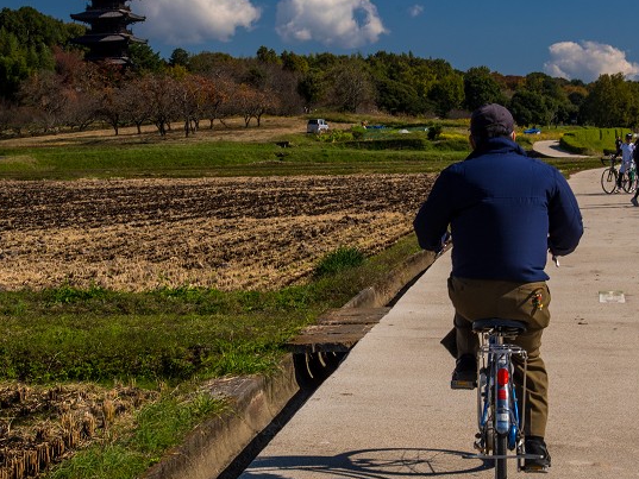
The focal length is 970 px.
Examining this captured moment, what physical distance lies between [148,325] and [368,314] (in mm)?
2100

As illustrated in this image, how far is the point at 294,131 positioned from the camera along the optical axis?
7911 centimetres

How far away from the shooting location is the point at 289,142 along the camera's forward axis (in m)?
66.7

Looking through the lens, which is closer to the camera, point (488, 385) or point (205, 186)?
point (488, 385)

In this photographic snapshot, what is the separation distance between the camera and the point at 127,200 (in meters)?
30.4

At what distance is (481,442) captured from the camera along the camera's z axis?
13.7 feet

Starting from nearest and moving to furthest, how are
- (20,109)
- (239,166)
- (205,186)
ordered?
(205,186)
(239,166)
(20,109)

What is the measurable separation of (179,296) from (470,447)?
278 inches

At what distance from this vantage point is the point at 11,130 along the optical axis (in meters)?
78.2

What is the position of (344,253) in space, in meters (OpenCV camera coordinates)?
(0.35, 0.20, 13.47)

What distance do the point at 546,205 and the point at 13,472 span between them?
3.13 meters

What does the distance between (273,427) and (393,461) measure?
1950 mm

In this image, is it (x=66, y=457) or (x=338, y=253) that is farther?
(x=338, y=253)

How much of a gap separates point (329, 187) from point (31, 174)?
17.8 meters

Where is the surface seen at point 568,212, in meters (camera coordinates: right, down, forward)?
(1.12, -0.12, 4.36)

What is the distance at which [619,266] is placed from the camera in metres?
11.5

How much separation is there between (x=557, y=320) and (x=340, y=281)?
137 inches

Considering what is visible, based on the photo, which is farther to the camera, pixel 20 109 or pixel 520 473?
pixel 20 109

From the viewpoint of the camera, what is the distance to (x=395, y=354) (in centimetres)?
719

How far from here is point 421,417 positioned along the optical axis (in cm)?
556

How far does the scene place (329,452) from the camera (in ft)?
16.3

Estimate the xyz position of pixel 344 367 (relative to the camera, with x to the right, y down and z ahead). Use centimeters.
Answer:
(18, 90, 683)

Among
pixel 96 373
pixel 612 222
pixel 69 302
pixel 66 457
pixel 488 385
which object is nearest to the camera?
pixel 488 385
